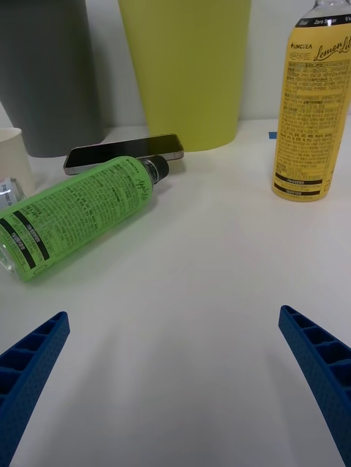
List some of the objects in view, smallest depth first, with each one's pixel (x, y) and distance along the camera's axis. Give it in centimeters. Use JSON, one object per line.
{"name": "green bottle", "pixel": [36, 233], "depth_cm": 23.5}
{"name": "yellow bottle", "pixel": [316, 97], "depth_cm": 25.5}
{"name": "white paper cup", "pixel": [14, 157], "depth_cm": 35.2}
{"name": "yellow-green bin", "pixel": [188, 56], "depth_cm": 38.9}
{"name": "black smartphone", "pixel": [80, 159], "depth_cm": 39.1}
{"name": "dark gray bin", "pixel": [48, 87], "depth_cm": 45.7}

